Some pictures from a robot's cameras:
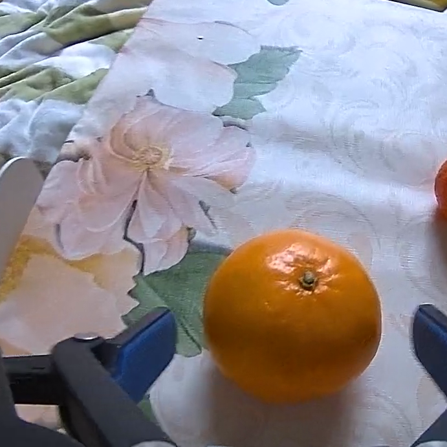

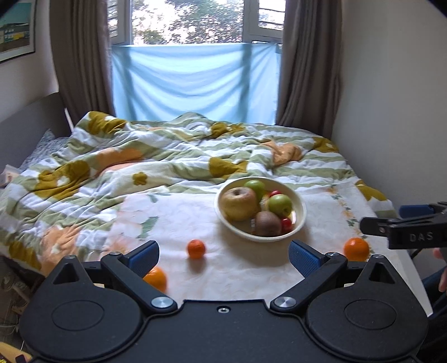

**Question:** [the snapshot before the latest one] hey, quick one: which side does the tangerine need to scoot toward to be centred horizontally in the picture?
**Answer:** left

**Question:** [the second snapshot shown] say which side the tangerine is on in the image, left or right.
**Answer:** right

